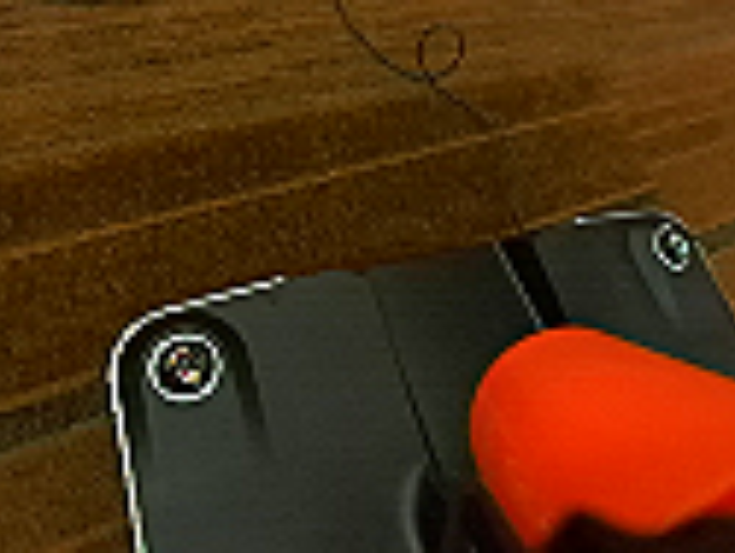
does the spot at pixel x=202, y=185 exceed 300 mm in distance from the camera yes
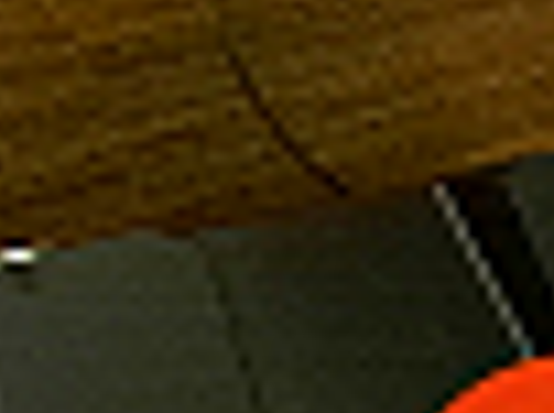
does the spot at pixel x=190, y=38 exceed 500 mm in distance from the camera yes
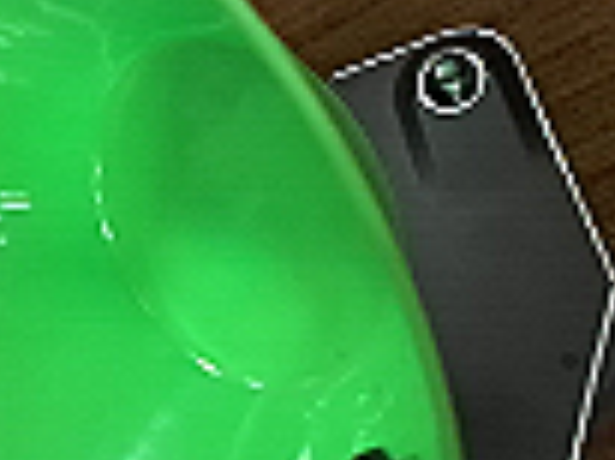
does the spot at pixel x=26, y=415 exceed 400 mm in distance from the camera no
